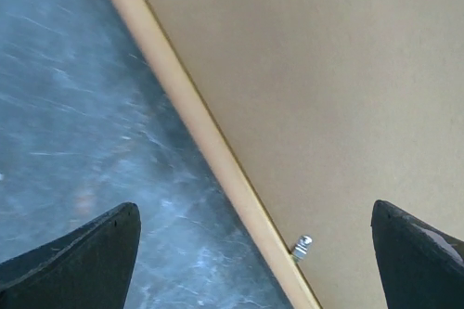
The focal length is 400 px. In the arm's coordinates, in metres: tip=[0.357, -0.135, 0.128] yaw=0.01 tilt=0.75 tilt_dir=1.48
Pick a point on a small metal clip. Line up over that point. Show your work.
Small metal clip: pixel (303, 243)
Where the gripper would land: (240, 168)
Gap right in the picture ≈ 0.042 m
Gap up in the picture ≈ -0.054 m
Picture right, in the arm's axes = (cos(yaw), sin(yaw)) = (cos(0.01), sin(0.01)) = (1.000, 0.010)
Picture up, in the arm's axes = (-sin(yaw), cos(yaw)) = (-0.010, 1.000)
Move = gap right · picture right + gap up · picture up = 0.042 · (1.000, 0.010) + (-0.054) · (-0.010, 1.000) = (0.043, -0.054) m
Target = tip + move = (0.357, -0.135) + (0.043, -0.054) = (0.400, -0.189) m
Length of the move = √(0.043² + (-0.054)²) = 0.069 m
Already lined up (within 0.02 m)? 0.069 ≥ 0.02, so no
